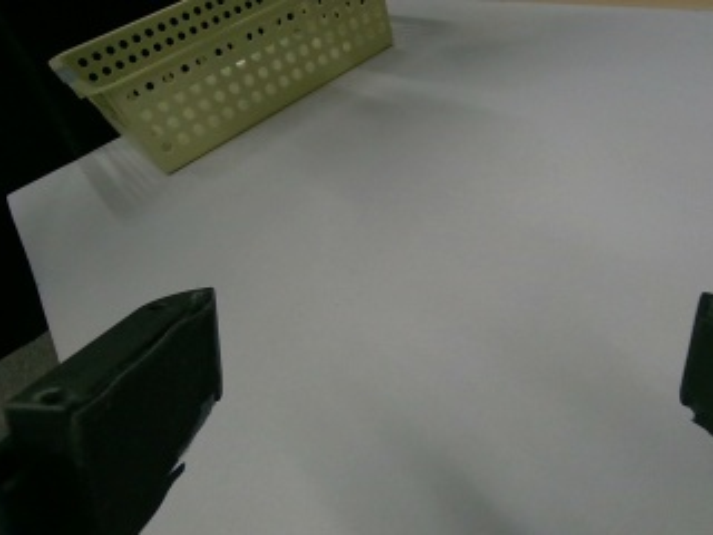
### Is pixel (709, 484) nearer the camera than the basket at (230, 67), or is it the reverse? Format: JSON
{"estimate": "pixel (709, 484)"}

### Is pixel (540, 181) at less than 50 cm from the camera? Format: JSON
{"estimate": true}

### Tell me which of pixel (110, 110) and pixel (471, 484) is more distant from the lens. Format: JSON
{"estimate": "pixel (110, 110)"}

